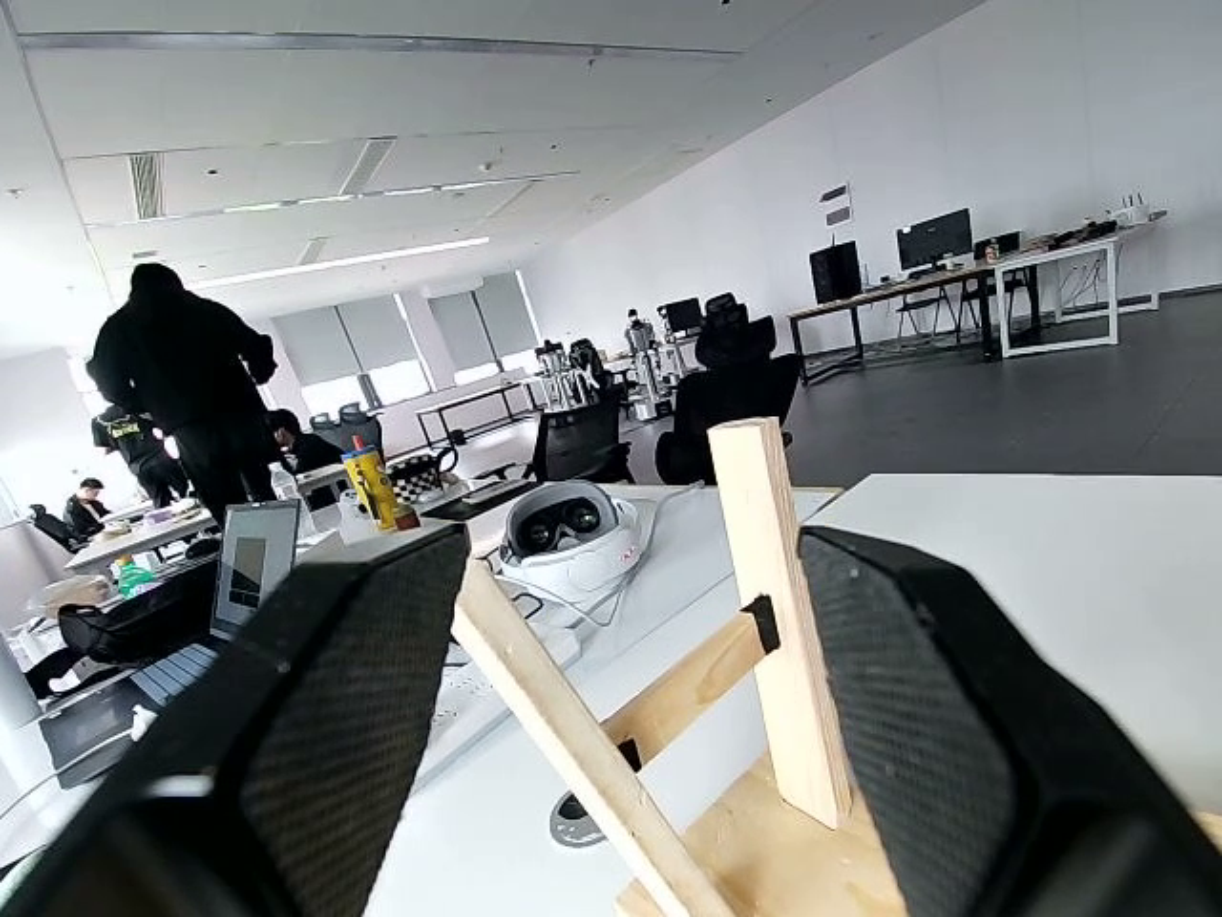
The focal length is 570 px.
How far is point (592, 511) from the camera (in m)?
0.913
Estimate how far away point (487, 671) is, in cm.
22.3
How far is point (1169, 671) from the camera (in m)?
0.362
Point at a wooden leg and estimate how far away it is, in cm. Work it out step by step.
Pixel: (749, 453)
Endpoints: (741, 423), (822, 822)
Apparent size = √((822 - 741)² + (822 - 423)²) = 407 px
Actual size ≈ 21.7 cm
Distance = focal length × actual size / apparent size = 570 × 21.7 / 407 = 30.4 cm
